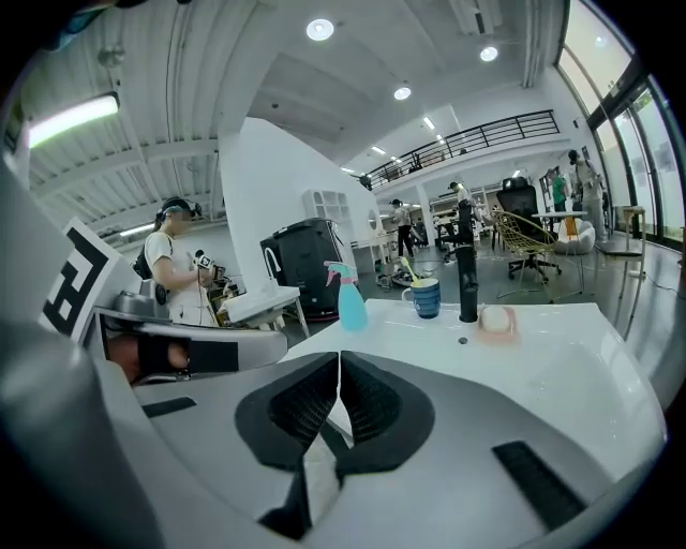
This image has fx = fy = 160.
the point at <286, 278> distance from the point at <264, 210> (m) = 1.3
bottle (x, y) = <349, 300>
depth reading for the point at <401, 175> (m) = 5.5
